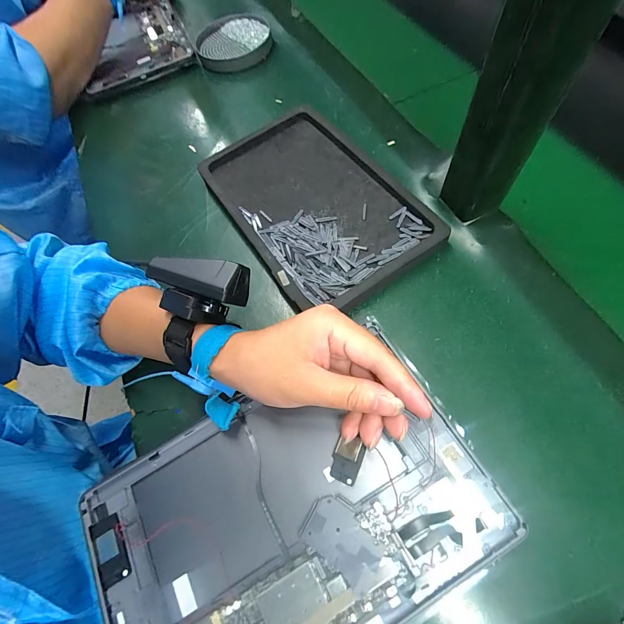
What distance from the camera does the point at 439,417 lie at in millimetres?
232

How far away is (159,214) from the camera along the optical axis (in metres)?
0.390

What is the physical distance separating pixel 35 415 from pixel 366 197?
33.8 cm

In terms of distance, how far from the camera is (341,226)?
0.329 metres

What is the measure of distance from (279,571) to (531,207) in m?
0.385

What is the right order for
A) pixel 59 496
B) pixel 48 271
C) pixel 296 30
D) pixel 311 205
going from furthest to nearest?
pixel 296 30 → pixel 311 205 → pixel 48 271 → pixel 59 496

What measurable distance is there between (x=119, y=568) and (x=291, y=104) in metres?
0.499

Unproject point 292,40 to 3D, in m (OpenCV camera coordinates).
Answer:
(-0.028, -0.392, 0.479)

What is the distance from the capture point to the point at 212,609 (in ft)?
0.675

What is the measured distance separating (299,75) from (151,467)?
18.76 inches

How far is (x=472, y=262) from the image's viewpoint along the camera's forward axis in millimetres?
302

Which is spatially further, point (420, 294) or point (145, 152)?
point (145, 152)

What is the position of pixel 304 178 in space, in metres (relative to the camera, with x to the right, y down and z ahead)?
(-0.008, -0.145, 0.358)

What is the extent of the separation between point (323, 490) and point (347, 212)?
0.819 ft

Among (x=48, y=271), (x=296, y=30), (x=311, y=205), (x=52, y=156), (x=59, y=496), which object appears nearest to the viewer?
(x=59, y=496)

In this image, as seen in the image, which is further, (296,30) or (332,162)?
(296,30)

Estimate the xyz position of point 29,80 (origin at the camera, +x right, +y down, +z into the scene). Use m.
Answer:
(-0.340, -0.279, 0.399)

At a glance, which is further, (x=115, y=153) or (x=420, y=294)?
(x=115, y=153)

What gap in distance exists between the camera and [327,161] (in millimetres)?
367

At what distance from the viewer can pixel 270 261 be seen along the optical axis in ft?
1.025

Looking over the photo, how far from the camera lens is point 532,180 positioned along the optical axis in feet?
1.148

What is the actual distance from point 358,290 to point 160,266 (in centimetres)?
15.9

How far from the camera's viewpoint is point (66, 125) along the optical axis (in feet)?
1.850
